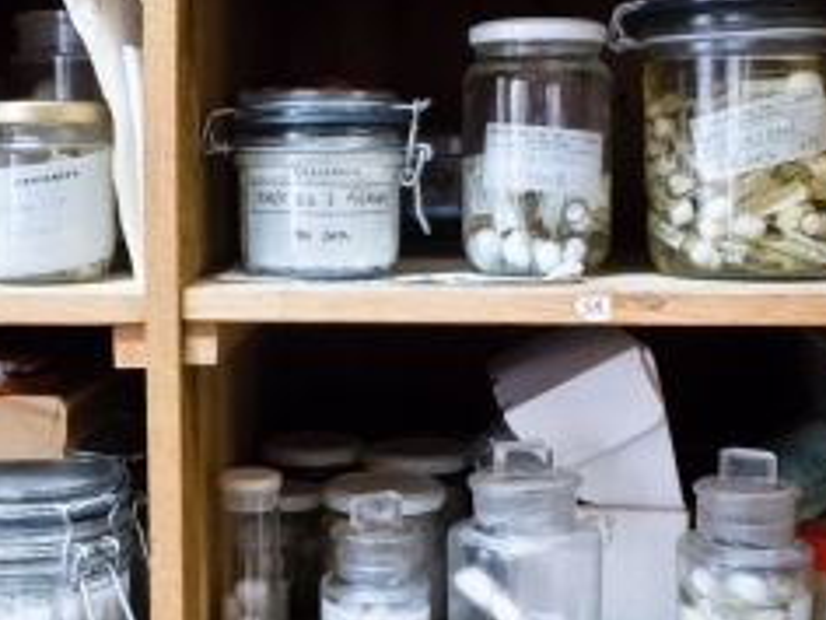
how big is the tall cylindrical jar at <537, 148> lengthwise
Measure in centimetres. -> 13cm.
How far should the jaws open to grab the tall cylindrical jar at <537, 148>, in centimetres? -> 8cm.
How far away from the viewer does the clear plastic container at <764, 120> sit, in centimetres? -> 79cm.
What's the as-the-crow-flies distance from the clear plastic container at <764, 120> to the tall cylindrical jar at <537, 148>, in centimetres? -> 11cm.
